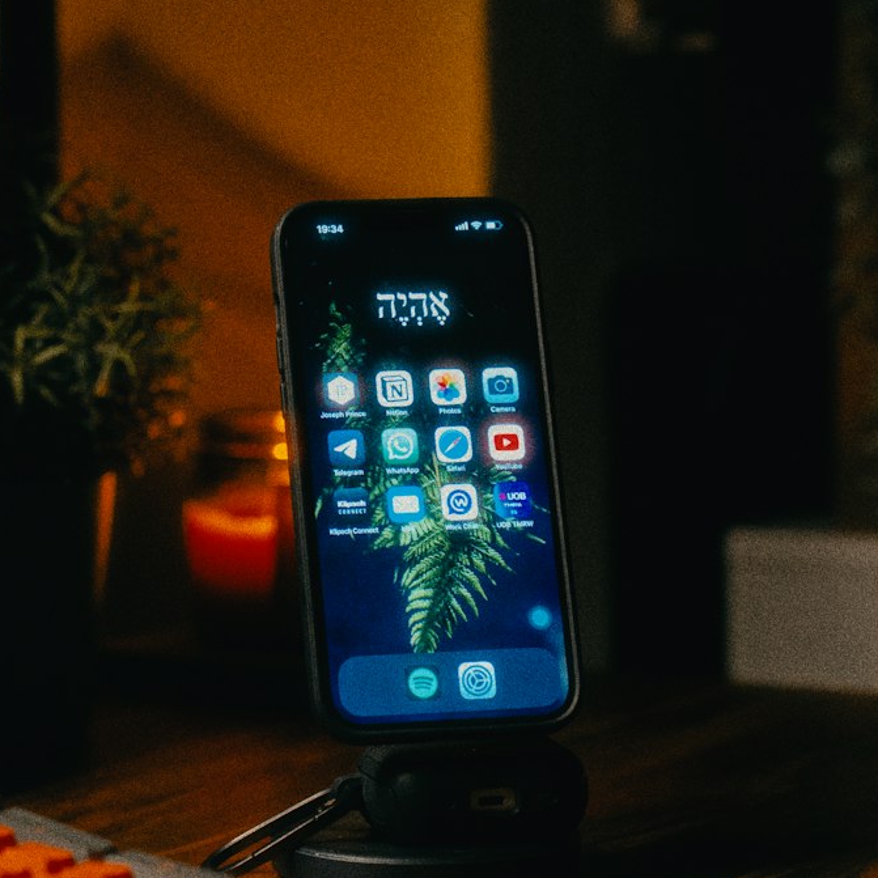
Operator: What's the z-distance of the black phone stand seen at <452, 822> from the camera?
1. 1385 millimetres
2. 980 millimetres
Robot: 2
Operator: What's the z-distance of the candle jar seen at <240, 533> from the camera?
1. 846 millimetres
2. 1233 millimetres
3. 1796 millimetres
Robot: 2
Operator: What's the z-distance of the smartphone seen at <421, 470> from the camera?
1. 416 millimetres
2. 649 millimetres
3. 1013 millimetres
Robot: 3
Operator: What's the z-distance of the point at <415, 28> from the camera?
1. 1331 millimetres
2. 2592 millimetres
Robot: 1
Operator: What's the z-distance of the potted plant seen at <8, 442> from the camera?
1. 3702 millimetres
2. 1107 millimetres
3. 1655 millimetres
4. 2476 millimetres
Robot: 2
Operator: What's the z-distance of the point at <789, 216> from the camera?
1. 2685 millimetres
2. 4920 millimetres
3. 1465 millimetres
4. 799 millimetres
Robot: 3
